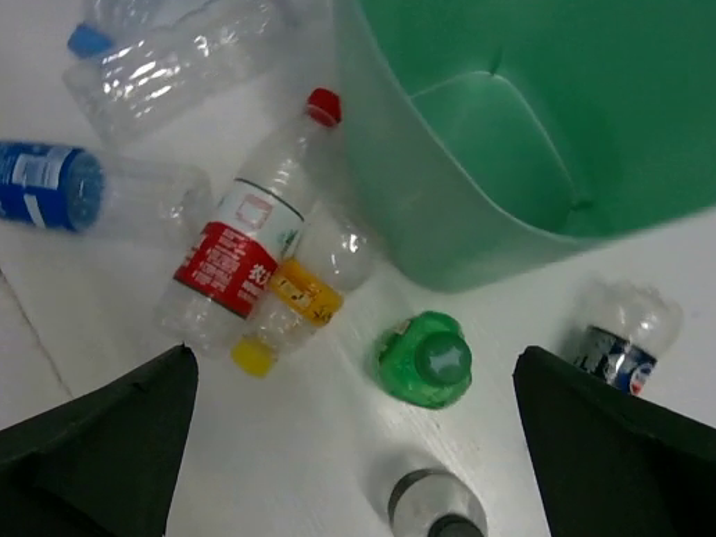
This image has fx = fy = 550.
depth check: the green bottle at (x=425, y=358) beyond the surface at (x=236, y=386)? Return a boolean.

False

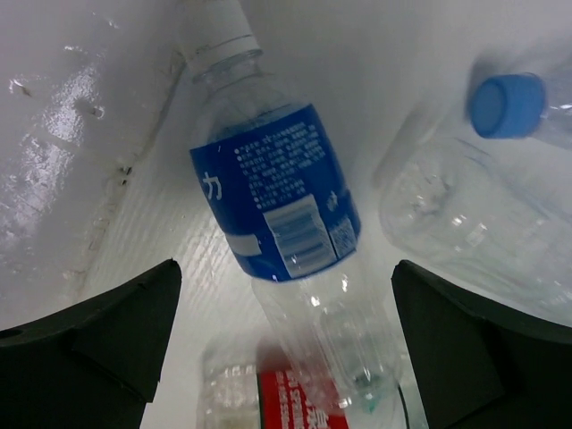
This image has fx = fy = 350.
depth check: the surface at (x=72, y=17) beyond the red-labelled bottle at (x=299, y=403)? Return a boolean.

False

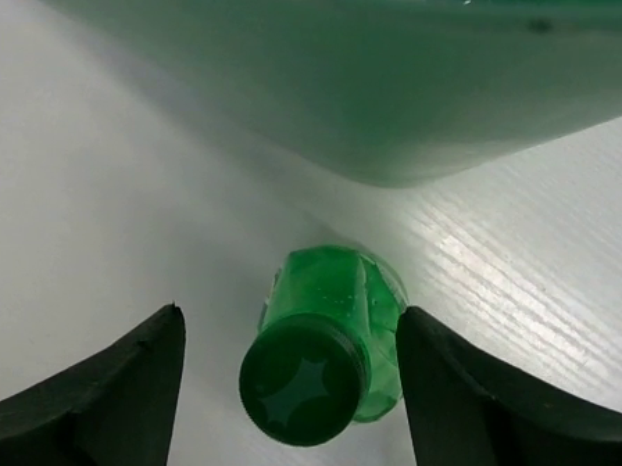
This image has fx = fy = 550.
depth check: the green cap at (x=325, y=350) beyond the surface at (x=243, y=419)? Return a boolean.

False

